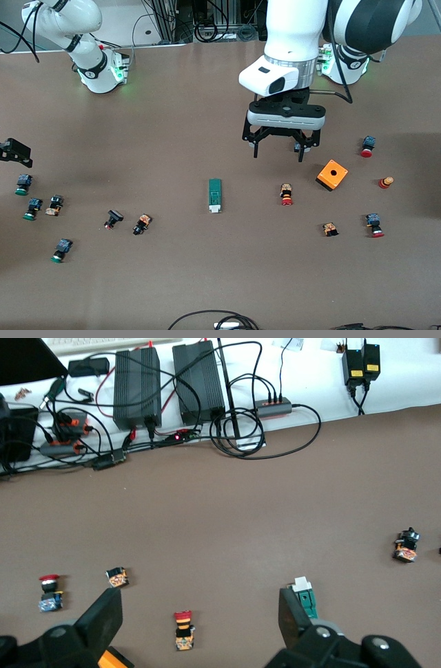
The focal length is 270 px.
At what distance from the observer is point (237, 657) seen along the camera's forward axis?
21.95 inches

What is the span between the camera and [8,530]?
669mm

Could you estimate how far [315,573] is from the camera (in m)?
0.605

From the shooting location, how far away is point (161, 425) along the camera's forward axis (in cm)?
74.3

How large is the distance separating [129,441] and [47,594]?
0.422 metres

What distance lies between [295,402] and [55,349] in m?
0.767

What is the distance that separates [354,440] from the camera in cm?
70.4

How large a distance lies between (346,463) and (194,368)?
0.483 m

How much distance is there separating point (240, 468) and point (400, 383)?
0.539 m

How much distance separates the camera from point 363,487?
26.10 inches

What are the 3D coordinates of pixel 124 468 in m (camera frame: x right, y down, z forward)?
(-0.260, -0.099, 0.707)

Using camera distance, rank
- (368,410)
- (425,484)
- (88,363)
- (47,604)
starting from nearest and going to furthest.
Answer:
(47,604), (425,484), (368,410), (88,363)

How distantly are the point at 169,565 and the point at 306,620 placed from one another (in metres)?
0.539

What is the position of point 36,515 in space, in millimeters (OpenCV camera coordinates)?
(-475, 25, 678)

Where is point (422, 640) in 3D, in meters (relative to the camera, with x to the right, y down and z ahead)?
(0.416, 0.279, 0.552)

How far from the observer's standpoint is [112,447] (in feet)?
2.339

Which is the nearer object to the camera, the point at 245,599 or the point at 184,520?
the point at 245,599

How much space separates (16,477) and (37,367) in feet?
0.971

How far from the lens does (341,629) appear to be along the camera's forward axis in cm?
56.5

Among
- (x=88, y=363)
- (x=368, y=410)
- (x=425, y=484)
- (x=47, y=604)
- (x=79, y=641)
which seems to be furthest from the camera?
(x=88, y=363)

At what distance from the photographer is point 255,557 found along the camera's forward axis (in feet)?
2.041

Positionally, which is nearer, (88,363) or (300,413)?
(300,413)

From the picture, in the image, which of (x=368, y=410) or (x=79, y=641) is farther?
(x=368, y=410)
